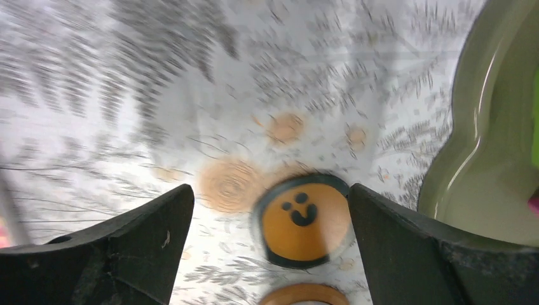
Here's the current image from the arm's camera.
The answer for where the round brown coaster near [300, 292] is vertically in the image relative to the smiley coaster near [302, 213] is down.
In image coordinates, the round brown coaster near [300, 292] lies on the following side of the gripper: right.
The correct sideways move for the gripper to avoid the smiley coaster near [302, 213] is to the left.
